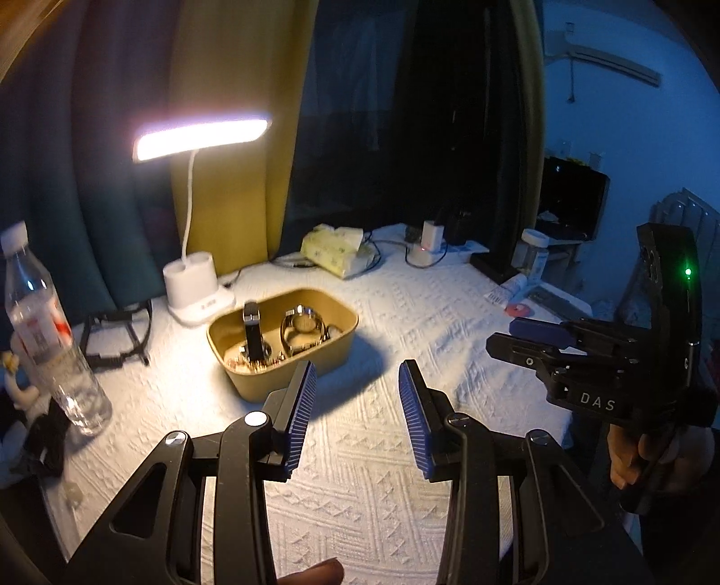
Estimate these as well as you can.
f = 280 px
(1) between the surface at (x=191, y=160) and the surface at (x=545, y=339) which is further from camera
Use a full sentence.
Solution: Between the surface at (x=191, y=160) and the surface at (x=545, y=339), the greater distance from the camera belongs to the surface at (x=191, y=160).
(2) Need the camera-distance difference: the surface at (x=262, y=173) minus the surface at (x=234, y=450). Use a full sentence.
Solution: The difference in camera distance, the surface at (x=262, y=173) minus the surface at (x=234, y=450), is 36.6 centimeters.
(3) Based on this photo, what's the distance between the surface at (x=387, y=428) and the surface at (x=195, y=371)? Use a full sentence.
Solution: Between the surface at (x=387, y=428) and the surface at (x=195, y=371), the distance is 23.1 centimeters.
(4) How much is the distance from the surface at (x=262, y=173) to the surface at (x=482, y=162)? Use a full sentence.
Solution: The surface at (x=482, y=162) lies at a distance from the surface at (x=262, y=173) of about 90.5 centimeters.
(5) What's the as-the-crow-flies distance from the surface at (x=191, y=160) to the surface at (x=234, y=450)? Use a full sentence.
Solution: The distance separating the surface at (x=191, y=160) and the surface at (x=234, y=450) is roughly 32.4 centimeters.
(6) Does the surface at (x=482, y=162) sit beyond the 60 centimeters mark from the camera? Return a boolean.
Solution: true
(7) Find the depth of the surface at (x=387, y=428). Use a full sentence.
Solution: The range from the camera to the surface at (x=387, y=428) is 25.0 centimeters.
(8) Under 49 centimeters from the camera, the surface at (x=195, y=371)? Return a boolean.
Solution: true
